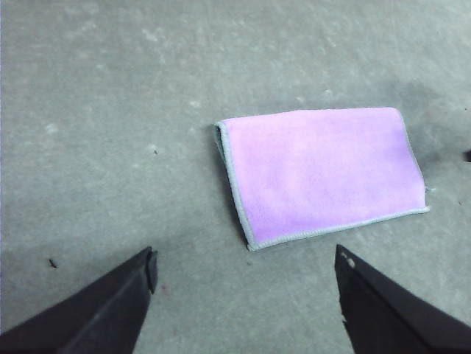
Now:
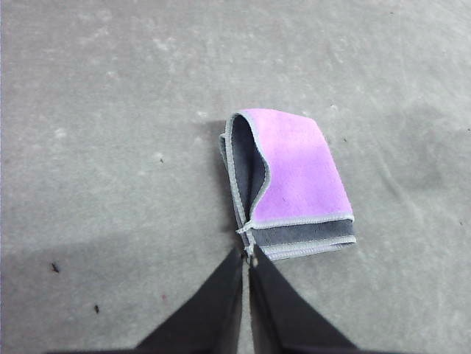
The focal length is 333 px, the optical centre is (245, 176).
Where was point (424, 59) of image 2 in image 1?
[418, 40]
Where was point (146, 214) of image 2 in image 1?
[142, 207]
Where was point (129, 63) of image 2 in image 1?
[119, 55]
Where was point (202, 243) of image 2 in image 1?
[200, 232]
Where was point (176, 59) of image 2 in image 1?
[166, 49]
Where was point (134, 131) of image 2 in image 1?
[126, 124]
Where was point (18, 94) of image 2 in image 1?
[7, 91]
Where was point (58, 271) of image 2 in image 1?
[56, 266]
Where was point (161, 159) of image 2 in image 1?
[155, 151]
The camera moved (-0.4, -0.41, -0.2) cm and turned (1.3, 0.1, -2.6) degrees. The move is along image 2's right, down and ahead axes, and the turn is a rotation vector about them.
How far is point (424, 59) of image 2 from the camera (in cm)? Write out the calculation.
In image 1: (418, 40)
Lens distortion: small
Without the rotation = (418, 40) rotated by (-1.3, -0.1, 2.6) degrees = (422, 57)
Parallax in x = 422 - 424 = -2 px, too small to triangulate
Estimated depth ≈ 56.3 cm
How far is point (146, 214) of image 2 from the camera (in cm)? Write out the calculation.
In image 1: (142, 207)
Lens distortion: small
Without the rotation = (142, 207) rotated by (-1.3, -0.1, 2.6) degrees = (140, 210)
Parallax in x = 140 - 146 = -6 px, too small to triangulate
Estimated depth ≈ 26.5 cm
